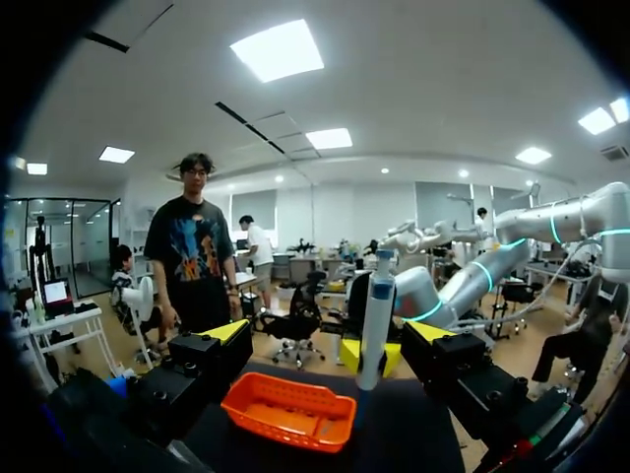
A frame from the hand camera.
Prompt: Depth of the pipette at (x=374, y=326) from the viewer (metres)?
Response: 0.173 metres

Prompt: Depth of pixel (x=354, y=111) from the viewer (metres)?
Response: 2.080 metres

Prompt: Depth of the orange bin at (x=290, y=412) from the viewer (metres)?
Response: 0.412 metres

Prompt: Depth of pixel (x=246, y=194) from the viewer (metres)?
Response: 5.702 metres

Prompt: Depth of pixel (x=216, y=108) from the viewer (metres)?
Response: 1.706 metres

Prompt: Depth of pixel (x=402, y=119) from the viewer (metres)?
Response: 2.163 metres

